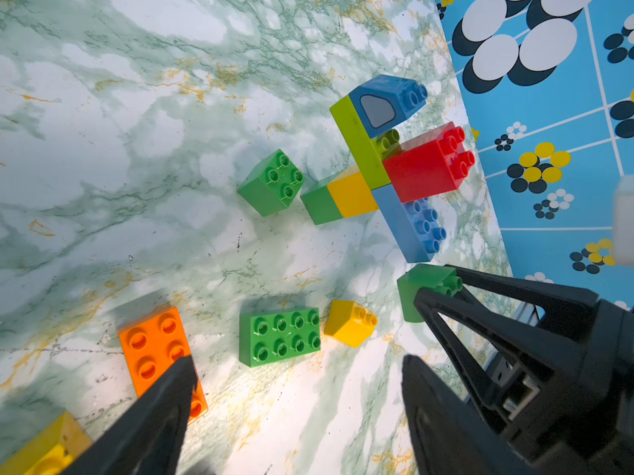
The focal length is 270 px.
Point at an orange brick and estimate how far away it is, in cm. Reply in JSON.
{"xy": [154, 341], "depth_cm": 15.8}
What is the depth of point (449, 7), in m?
0.59
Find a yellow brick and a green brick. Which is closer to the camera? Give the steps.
Yellow brick: at (351, 323), depth ≈ 24.0 cm
Green brick: at (278, 335), depth ≈ 20.5 cm
Depths: 20.5 < 24.0
Answer: green brick
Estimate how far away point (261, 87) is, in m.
0.26
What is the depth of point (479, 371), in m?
0.16
